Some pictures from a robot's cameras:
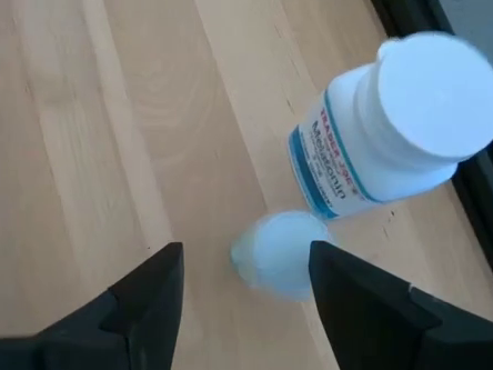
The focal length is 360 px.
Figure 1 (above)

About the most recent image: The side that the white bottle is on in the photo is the right.
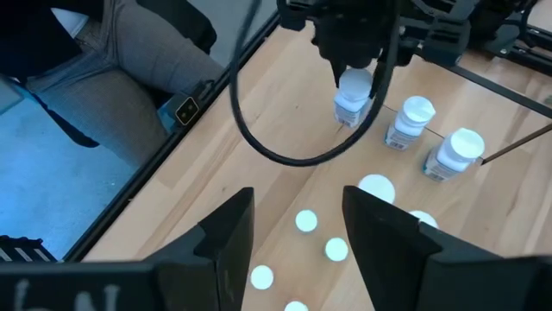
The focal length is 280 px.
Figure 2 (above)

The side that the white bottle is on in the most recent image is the right.
